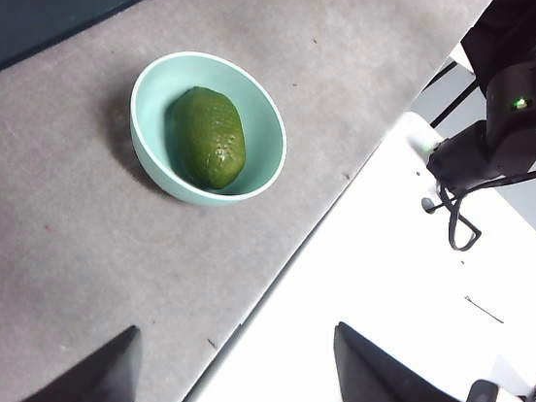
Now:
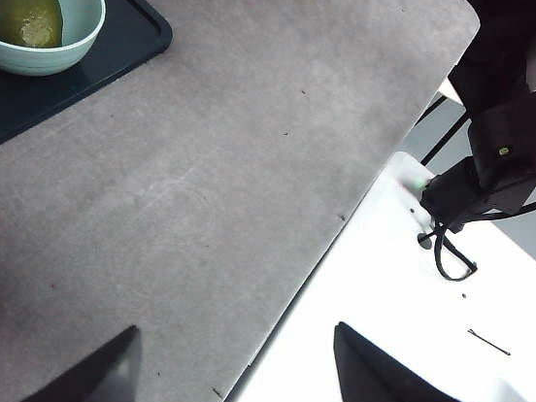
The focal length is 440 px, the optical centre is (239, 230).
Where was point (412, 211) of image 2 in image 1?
[418, 174]
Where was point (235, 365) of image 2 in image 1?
[231, 318]
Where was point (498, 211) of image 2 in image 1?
[505, 177]
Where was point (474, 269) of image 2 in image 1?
[478, 234]
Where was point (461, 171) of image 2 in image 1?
[473, 133]
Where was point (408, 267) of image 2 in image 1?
[409, 230]
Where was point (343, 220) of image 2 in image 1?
[347, 179]
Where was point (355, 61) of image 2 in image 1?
[371, 13]
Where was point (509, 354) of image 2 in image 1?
[502, 322]
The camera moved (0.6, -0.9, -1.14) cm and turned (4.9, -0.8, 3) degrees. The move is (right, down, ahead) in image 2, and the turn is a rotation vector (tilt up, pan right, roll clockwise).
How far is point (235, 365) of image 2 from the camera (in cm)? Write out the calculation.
In image 1: (231, 318)
Lens distortion: small
Corrected for the turn = (231, 318) rotated by (-4.9, 0.8, -3) degrees = (243, 358)
Shift in x = 243 - 235 = 8 px, too small to triangulate
Depth: about 34.0 cm
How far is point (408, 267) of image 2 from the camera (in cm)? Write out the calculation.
In image 1: (409, 230)
Lens distortion: small
Corrected for the turn = (409, 230) rotated by (-4.9, 0.8, -3) degrees = (417, 259)
Shift in x = 417 - 408 = 9 px, too small to triangulate
Depth: about 46.4 cm
